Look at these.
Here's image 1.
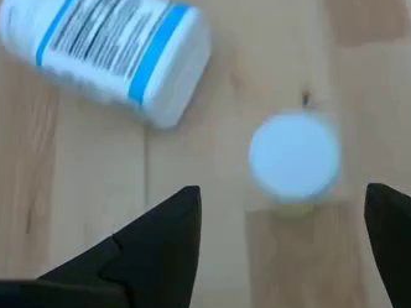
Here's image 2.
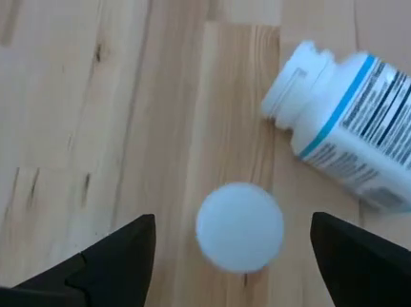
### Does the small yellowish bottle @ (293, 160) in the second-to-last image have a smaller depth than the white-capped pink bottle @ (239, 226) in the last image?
no

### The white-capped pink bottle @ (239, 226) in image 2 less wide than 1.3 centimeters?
no

